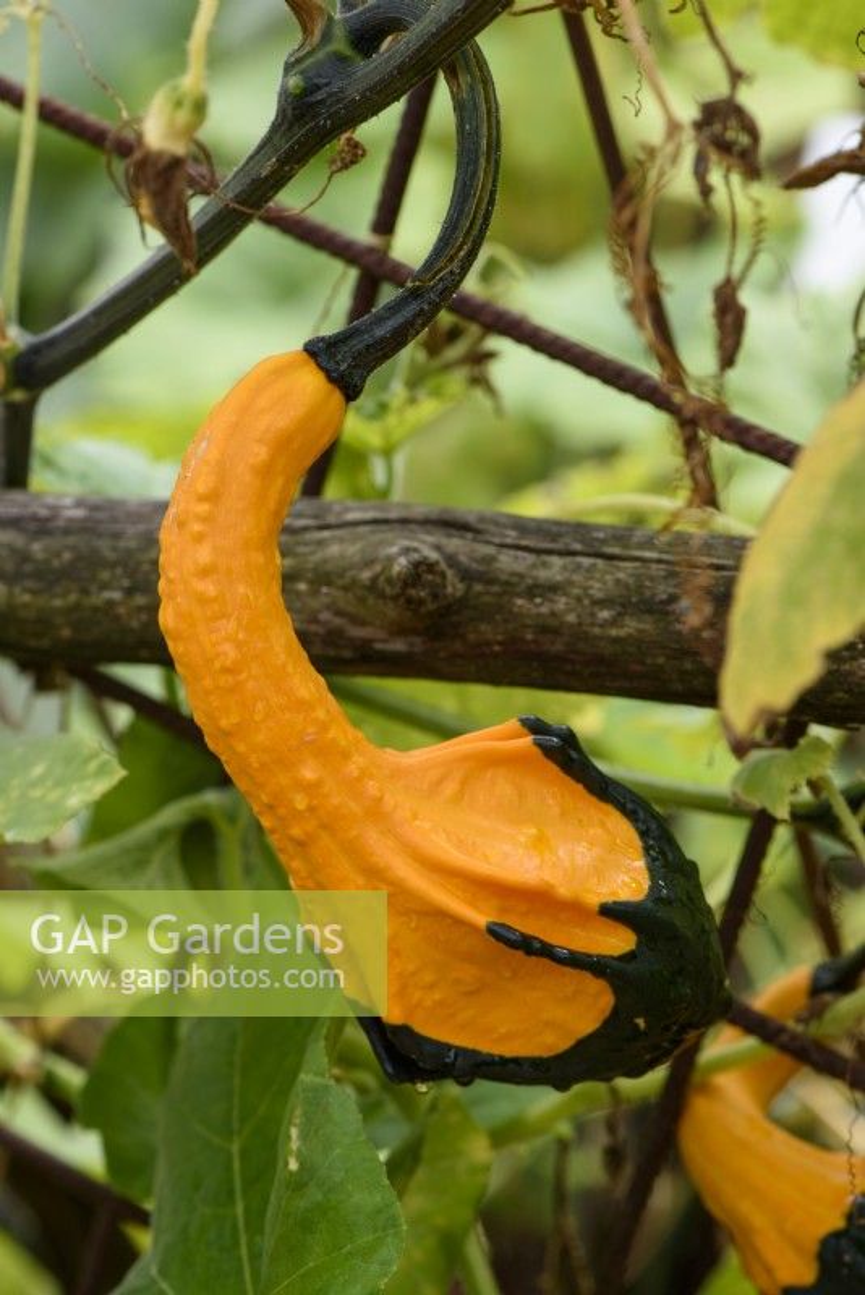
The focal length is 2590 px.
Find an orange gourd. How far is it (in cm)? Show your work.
Pixel: (444, 823)
Endpoints: (266, 361), (566, 1082)
Apparent size = sqrt((566 - 266)^2 + (1082 - 361)^2) = 781 px
True size: about 18.0 cm
Distance from the camera = focal length * true size / apparent size = 2590 * 18.0 / 781 = 59.7 cm
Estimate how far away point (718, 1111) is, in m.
0.713
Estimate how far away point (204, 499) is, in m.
0.591
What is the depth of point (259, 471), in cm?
59.6
